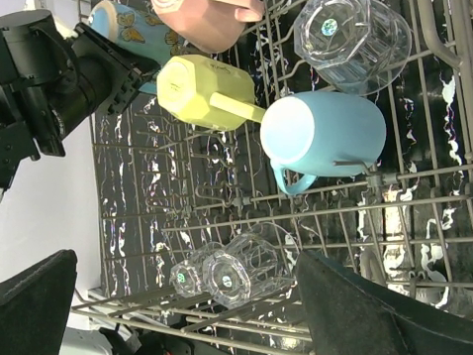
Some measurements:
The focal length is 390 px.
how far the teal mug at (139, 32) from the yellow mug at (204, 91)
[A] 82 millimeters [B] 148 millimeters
B
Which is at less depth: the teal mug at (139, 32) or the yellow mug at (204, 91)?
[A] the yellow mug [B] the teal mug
A
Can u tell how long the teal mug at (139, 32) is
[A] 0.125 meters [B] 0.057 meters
A
